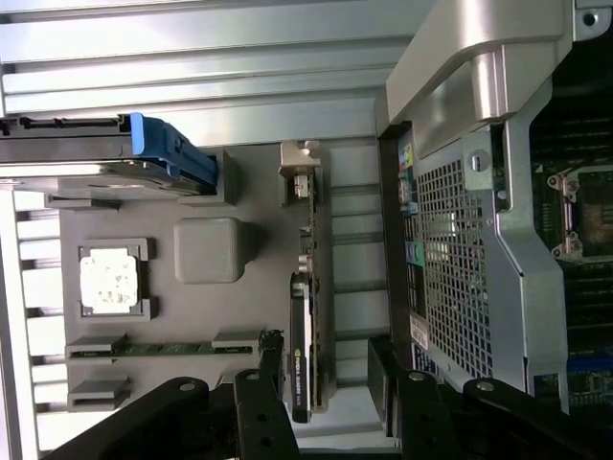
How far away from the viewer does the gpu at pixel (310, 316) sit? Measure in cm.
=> 23 centimetres
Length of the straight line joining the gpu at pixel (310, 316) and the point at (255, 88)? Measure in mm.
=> 190 millimetres
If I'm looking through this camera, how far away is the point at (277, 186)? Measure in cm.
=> 30 centimetres
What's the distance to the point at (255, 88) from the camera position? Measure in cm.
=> 30 centimetres
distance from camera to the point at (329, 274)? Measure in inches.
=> 12 inches
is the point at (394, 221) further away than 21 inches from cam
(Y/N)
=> N
